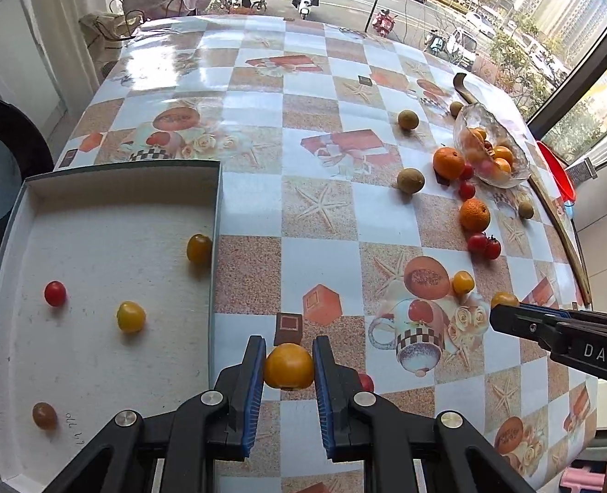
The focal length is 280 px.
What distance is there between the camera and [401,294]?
0.230 m

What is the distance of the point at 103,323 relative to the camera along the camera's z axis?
17.0 cm

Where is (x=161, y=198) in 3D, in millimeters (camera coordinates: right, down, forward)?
(-121, -44, 222)

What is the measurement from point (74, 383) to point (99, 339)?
4.4 centimetres

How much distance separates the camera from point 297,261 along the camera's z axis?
22.5cm

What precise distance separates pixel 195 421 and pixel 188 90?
0.343 meters

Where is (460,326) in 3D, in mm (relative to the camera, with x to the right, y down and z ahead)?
(148, 71, 229)

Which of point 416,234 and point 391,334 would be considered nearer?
point 391,334

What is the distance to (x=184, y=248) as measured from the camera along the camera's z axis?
0.683 ft

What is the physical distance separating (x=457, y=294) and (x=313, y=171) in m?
0.181

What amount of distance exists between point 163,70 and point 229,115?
0.150 metres

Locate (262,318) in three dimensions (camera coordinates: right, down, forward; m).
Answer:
(-0.030, 0.053, 0.202)

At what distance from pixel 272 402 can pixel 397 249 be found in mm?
165

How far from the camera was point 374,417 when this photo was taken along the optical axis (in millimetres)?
64

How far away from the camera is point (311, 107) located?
30.2cm

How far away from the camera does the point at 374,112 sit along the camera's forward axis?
321 millimetres

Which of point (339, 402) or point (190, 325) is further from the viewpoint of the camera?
point (190, 325)

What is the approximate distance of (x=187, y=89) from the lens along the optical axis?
0.942ft

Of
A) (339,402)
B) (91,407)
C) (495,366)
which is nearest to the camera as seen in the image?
(339,402)

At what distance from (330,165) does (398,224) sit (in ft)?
0.284

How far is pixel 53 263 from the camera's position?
177 mm

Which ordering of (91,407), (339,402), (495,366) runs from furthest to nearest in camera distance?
(495,366) > (91,407) > (339,402)

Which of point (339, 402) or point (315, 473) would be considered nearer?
point (339, 402)
